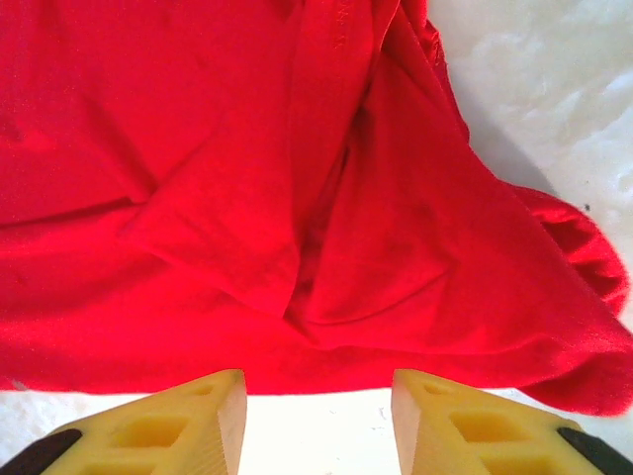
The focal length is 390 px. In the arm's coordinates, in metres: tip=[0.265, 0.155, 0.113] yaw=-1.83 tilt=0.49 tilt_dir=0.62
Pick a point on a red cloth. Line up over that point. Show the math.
Red cloth: at (244, 185)
Going straight down, the gripper lands at: (388, 297)
Offset right in the image ≈ -0.078 m
Offset up in the image ≈ 0.049 m
Image right, in the arm's axes = (cos(yaw), sin(yaw)) = (cos(-1.83), sin(-1.83)) = (-0.256, -0.967)
Image up, in the arm's axes = (-sin(yaw), cos(yaw)) = (0.967, -0.256)
Move = offset right · image right + offset up · image up = -0.078 · (-0.256, -0.967) + 0.049 · (0.967, -0.256) = (0.067, 0.063) m
New position = tip + move = (0.265, 0.155) + (0.067, 0.063) = (0.332, 0.218) m
Length of the move = √(0.067² + 0.063²) = 0.092 m
Already lined up (within 0.02 m)? 0.092 ≥ 0.02, so no
